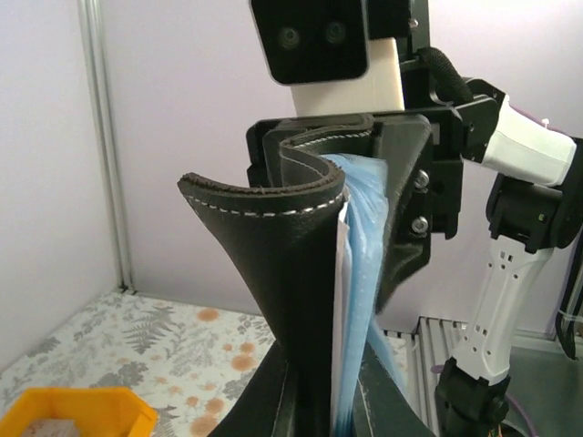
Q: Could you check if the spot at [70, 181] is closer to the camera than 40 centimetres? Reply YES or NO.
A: NO
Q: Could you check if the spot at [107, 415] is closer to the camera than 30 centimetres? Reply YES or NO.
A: NO
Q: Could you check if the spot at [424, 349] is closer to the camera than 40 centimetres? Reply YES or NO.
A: NO
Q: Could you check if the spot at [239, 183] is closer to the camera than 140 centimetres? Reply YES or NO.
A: YES
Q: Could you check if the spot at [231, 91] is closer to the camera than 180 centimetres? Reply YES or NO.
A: YES
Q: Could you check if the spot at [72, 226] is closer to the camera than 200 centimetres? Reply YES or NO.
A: YES
